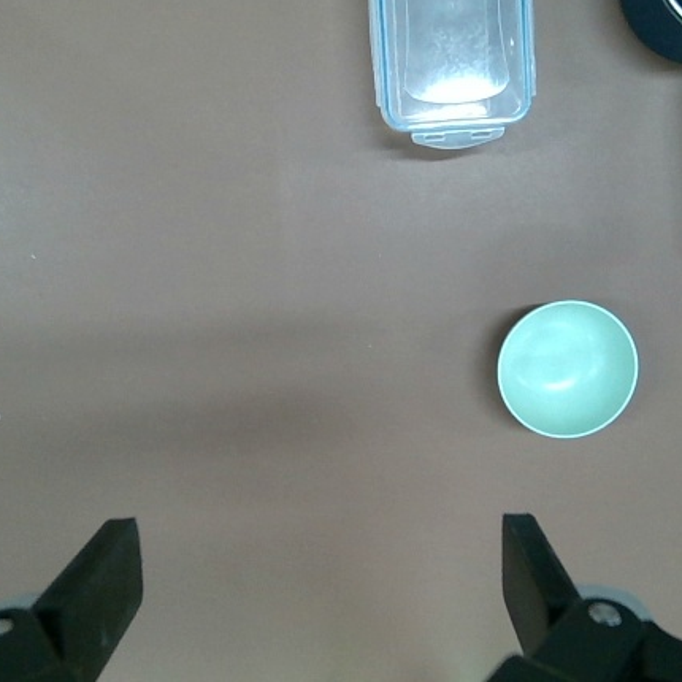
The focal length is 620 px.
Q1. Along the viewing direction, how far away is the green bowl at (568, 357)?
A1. The camera is separated from the green bowl at (568, 357) by 630 millimetres.

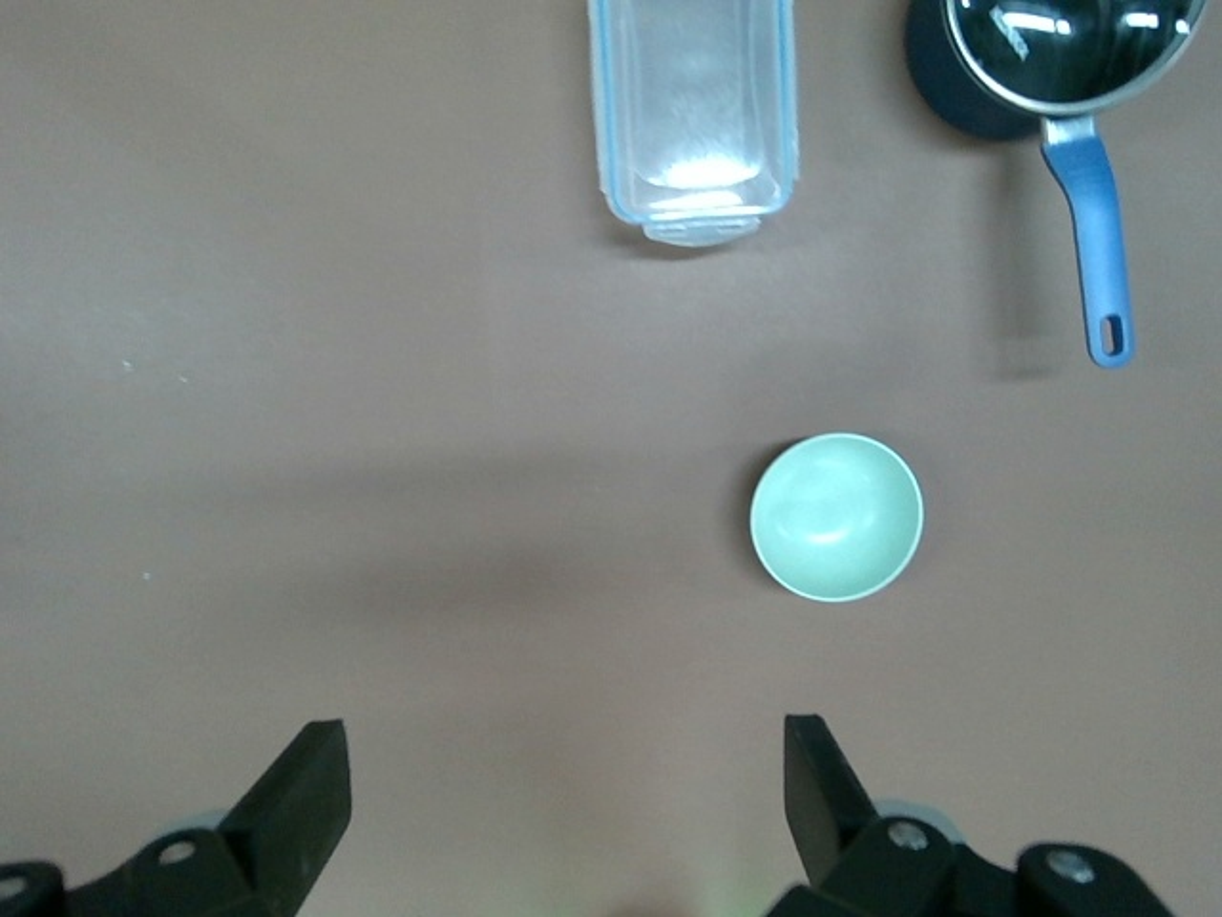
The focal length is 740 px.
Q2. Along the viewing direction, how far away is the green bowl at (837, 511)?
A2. The camera is separated from the green bowl at (837, 511) by 622 millimetres.

